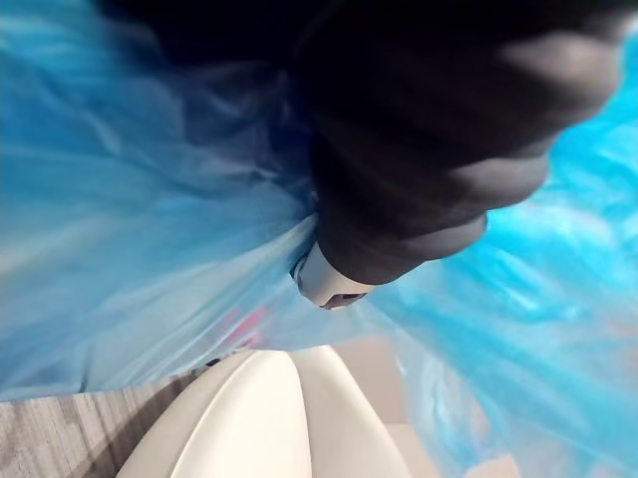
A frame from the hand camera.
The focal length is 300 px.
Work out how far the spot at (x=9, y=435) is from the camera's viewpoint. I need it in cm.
About 52.6cm.
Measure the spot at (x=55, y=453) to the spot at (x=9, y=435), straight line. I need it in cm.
About 10.3cm.
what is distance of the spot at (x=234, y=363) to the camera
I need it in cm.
About 76.9cm.
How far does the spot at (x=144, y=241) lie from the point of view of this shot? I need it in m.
About 0.101m.
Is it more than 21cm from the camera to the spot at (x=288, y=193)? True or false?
False.
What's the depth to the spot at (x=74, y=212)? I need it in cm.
About 8.3cm.
